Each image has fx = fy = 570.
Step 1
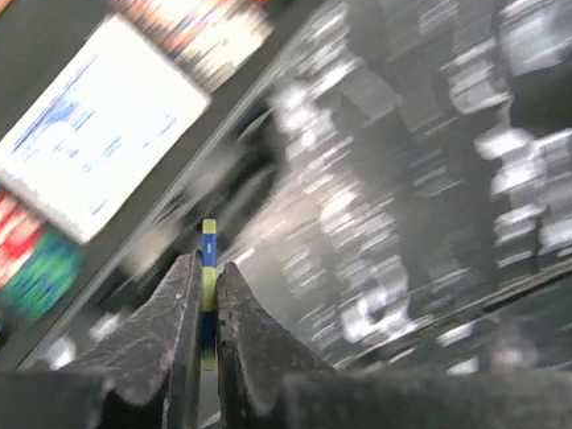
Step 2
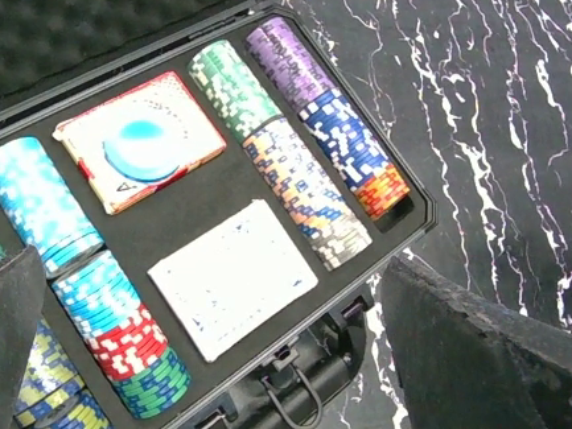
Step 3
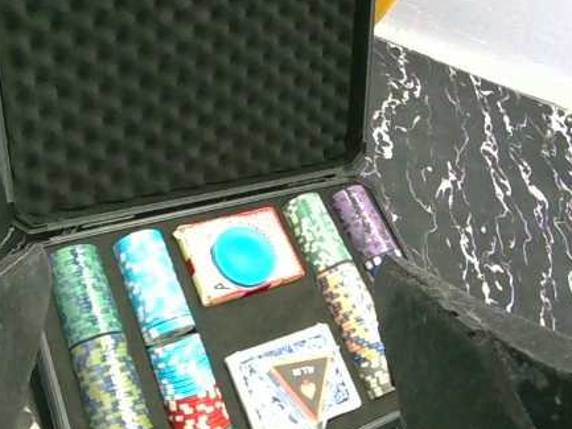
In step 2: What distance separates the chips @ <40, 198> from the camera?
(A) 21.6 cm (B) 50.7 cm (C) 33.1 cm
(C) 33.1 cm
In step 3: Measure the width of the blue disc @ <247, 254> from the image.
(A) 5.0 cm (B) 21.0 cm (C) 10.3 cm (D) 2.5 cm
(A) 5.0 cm
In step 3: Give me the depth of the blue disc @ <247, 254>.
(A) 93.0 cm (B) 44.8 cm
(B) 44.8 cm
